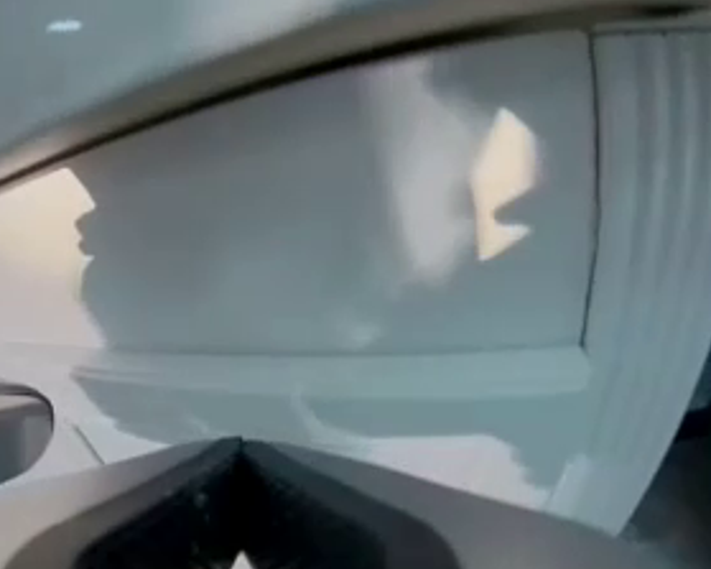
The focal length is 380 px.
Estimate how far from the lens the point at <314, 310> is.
about 12.4 cm
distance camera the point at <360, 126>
about 9.4 cm
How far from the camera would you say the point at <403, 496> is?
about 8.0 cm
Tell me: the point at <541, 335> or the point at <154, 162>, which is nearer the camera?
the point at <154, 162>
